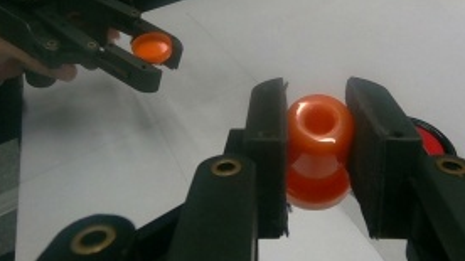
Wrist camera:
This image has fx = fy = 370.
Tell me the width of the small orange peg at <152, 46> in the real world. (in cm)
2.6 centimetres

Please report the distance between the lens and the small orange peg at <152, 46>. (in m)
0.255 metres

